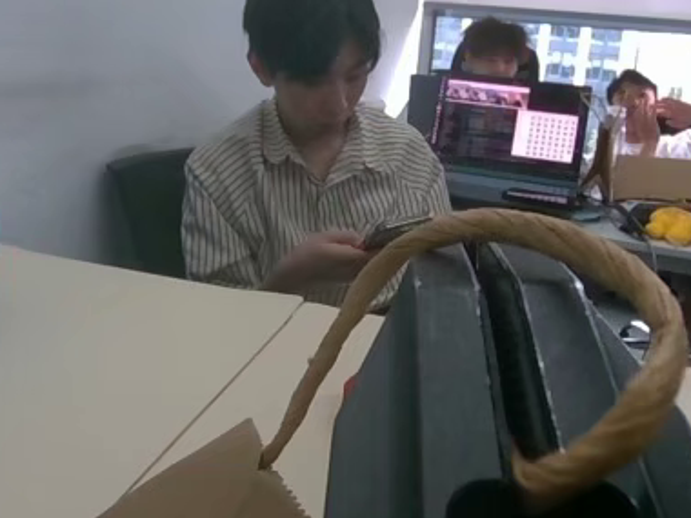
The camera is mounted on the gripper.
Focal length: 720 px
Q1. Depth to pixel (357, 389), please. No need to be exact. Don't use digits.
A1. Seven centimetres.

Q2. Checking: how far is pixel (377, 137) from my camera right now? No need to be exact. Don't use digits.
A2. One hundred two centimetres.

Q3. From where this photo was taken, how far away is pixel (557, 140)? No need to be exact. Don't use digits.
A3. One hundred twenty-two centimetres.

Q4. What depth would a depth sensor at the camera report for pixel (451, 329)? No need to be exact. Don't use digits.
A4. Seven centimetres.

